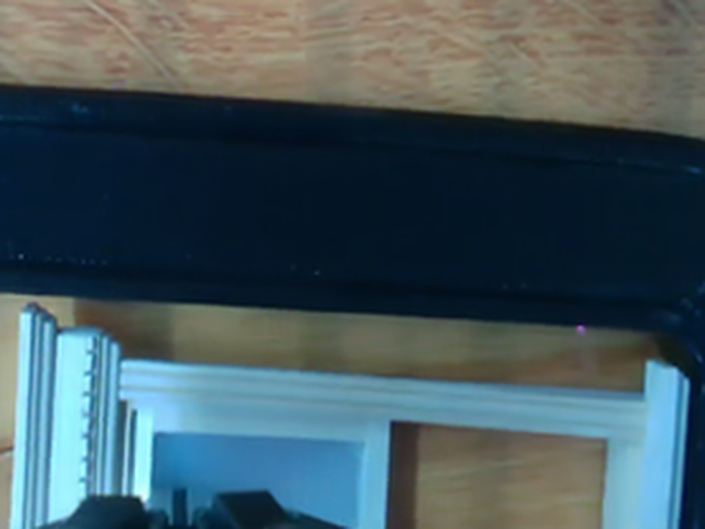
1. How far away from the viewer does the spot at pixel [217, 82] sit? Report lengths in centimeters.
25.8 centimeters.
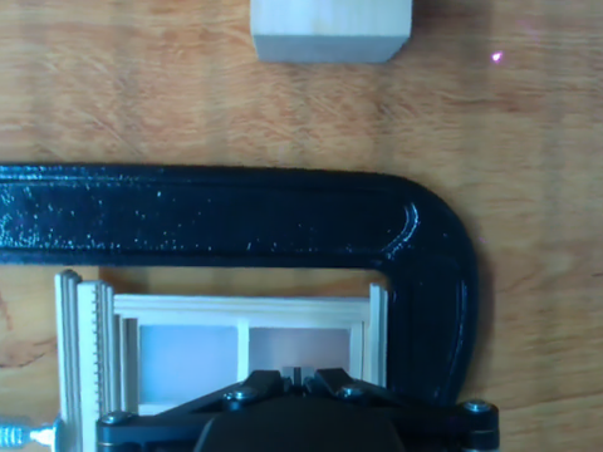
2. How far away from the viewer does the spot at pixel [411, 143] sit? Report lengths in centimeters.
27.0 centimeters.
